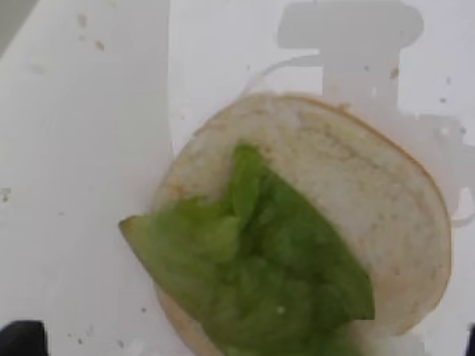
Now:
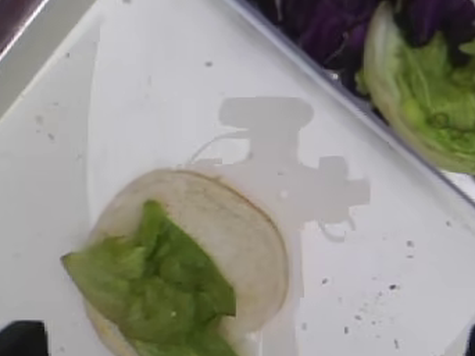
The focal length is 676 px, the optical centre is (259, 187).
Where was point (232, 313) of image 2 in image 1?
[370, 314]
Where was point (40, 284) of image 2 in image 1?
[95, 254]
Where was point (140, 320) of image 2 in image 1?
[233, 319]
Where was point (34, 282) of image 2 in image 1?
[85, 252]
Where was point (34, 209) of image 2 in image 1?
[81, 150]
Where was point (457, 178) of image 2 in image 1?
out of view
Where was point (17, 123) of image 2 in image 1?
[52, 24]
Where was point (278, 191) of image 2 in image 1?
[438, 126]
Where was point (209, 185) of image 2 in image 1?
[333, 118]
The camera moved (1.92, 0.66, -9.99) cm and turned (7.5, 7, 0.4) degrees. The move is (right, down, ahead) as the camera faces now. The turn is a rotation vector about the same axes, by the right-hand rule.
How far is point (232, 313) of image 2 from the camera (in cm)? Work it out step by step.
Same point in image 1: (370, 314)
Lens distortion: small
Without the rotation = (370, 314) rotated by (-7.5, -7, -0.4) degrees = (290, 406)
Shift in y = 406 - 313 = 93 px
Pixels from centre = 406 - 187 = 219 px
Depth = (focal length * move down - pixels from centre * move ahead) / shift = (676 * 0.66 - 219 * (-9.99)) / 93 = (446.16 - (-2187.81)) / 93 = 2633.97 / 93 = 28.3 cm
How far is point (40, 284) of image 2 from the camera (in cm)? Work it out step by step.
Same point in image 1: (95, 254)
Lens distortion: small
Without the rotation = (95, 254) rotated by (-7.5, -7, -0.4) degrees = (0, 351)
Shift in y = 351 - 284 = 67 px
Pixels from centre = 351 - 187 = 164 px
Depth = (focal length * move down - pixels from centre * move ahead) / shift = (676 * 0.66 - 164 * (-9.99)) / 67 = (446.16 - (-1638.36)) / 67 = 2084.52 / 67 = 31.1 cm
